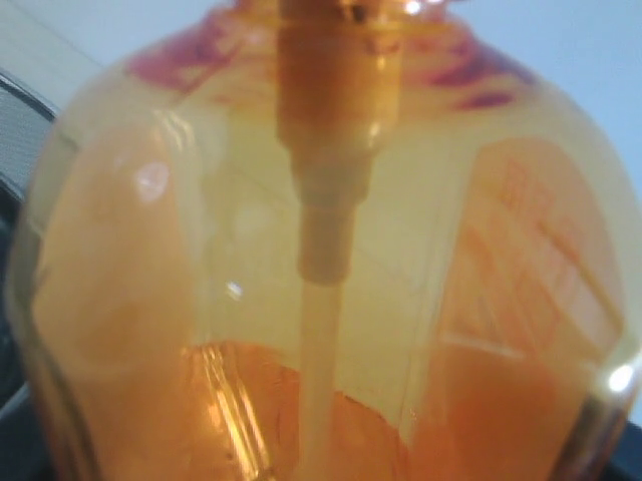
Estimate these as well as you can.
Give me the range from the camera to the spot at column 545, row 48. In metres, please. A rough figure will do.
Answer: 0.40 metres
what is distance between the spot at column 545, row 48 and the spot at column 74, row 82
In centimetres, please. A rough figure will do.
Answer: 39 centimetres
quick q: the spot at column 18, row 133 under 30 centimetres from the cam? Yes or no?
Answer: yes
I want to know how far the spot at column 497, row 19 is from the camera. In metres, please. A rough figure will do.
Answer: 0.39 metres
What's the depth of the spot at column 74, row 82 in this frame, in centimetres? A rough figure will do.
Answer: 41 centimetres
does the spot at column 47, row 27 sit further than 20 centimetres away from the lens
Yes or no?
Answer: yes
